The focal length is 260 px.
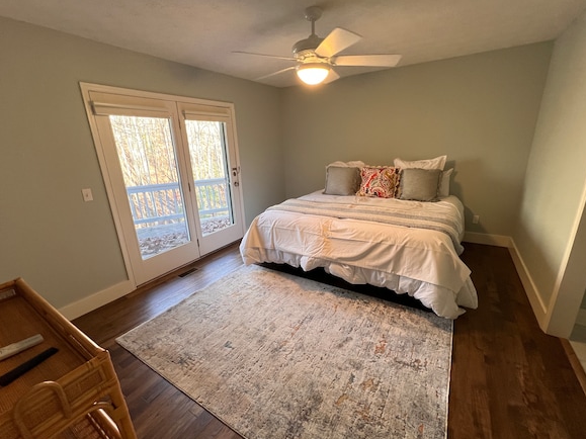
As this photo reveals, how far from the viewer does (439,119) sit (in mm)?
3371

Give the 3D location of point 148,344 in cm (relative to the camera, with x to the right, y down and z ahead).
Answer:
(-106, 92, 186)

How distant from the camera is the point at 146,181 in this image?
271cm

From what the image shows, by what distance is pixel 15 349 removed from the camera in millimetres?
818

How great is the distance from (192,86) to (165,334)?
2.62m

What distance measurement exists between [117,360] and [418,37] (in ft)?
12.0

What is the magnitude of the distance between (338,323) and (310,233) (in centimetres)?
85

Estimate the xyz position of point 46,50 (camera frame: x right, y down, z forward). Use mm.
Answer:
(-1819, -1245, 1917)

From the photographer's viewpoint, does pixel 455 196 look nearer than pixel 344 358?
No

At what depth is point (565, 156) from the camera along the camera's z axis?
201 cm

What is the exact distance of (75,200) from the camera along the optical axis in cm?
217

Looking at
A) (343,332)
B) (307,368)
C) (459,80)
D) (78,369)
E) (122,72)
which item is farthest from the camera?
(459,80)

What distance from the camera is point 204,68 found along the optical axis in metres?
3.06

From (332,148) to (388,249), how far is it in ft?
8.28

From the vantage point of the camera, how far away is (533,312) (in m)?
2.06

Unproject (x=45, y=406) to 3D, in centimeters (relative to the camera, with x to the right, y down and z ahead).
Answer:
(-62, 47, 64)

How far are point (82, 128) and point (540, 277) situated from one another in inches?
157

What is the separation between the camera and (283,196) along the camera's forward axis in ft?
15.8

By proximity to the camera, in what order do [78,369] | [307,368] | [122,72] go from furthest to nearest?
[122,72]
[307,368]
[78,369]

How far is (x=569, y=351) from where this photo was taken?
1.68 m

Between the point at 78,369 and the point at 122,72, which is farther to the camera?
the point at 122,72

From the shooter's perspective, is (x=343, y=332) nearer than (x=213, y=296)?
Yes

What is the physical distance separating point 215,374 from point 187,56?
288 centimetres
